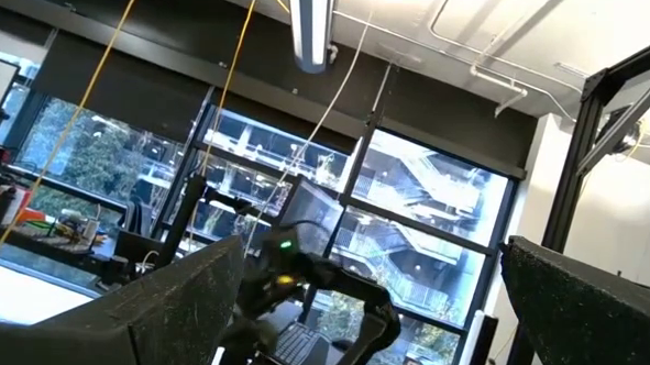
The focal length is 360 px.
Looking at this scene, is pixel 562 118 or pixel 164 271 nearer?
pixel 164 271

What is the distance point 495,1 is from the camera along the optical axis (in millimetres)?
2409

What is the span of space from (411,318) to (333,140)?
6.194 ft

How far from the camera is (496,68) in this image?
118.97 inches

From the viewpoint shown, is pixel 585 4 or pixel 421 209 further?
pixel 421 209

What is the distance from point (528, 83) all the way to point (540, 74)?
5.93 inches

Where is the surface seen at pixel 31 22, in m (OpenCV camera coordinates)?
(-2.725, -1.486, 3.381)

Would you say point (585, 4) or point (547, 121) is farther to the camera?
point (547, 121)

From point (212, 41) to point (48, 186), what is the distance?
2.04 m

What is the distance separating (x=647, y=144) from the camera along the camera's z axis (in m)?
2.92

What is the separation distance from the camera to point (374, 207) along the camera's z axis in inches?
136.37

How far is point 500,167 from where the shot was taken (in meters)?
3.42

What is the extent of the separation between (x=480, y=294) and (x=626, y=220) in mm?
1408

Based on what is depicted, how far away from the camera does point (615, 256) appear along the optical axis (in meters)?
2.94

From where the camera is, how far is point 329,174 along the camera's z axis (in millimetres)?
3483

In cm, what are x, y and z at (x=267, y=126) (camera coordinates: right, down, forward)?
(-54.9, -53.6, 346.6)

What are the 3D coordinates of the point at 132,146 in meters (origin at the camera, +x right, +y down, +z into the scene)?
(-1.824, -0.339, 3.419)

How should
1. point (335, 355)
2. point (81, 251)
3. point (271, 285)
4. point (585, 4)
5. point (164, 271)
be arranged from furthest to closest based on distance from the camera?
point (585, 4), point (81, 251), point (335, 355), point (271, 285), point (164, 271)

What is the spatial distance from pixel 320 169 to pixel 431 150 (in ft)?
3.68

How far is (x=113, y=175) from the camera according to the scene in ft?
11.15

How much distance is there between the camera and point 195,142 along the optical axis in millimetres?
3435

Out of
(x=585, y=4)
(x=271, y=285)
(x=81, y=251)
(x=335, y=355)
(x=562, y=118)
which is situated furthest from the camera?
(x=562, y=118)

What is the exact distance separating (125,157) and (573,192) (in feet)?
11.86
